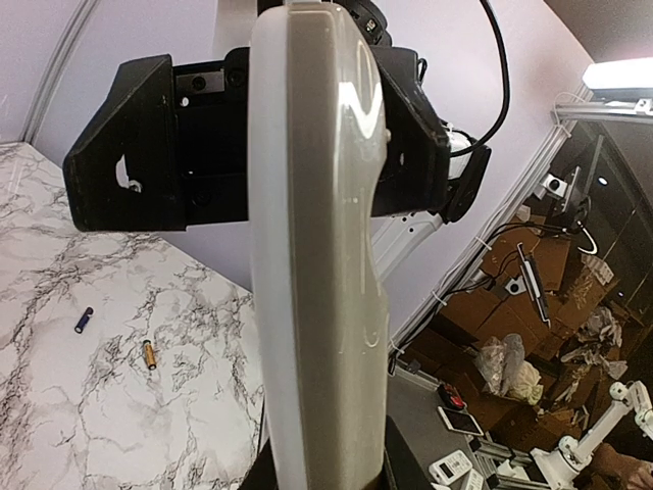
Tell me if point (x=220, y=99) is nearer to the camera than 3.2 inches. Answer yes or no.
no
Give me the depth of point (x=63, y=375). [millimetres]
Close to 269 millimetres.
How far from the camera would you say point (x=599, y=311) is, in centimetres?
It's 245.4 centimetres away.
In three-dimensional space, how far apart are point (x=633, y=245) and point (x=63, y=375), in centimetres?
I'd say 415.9 centimetres.
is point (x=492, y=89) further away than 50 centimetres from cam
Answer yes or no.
yes
